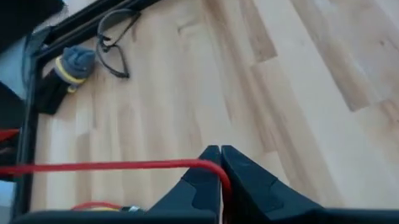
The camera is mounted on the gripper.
What depth would a depth sensor at the camera report for the surface at [166, 40]?
Answer:
47.6cm.
What is the depth value of the surface at [329, 77]?
Answer:
33.2cm.
is the surface at [165, 170] more distant from the lens than the surface at [397, 151]
Answer:
Yes.
Which is farther out, the surface at [77, 83] or the surface at [384, 156]?
Answer:
The surface at [77, 83].
